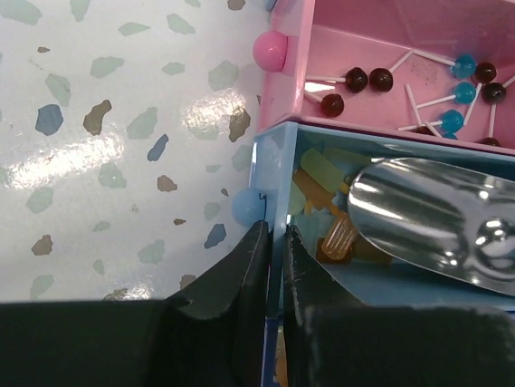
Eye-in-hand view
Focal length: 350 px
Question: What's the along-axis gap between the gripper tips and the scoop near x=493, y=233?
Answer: 0.5 inches.

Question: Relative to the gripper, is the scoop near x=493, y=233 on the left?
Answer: No.

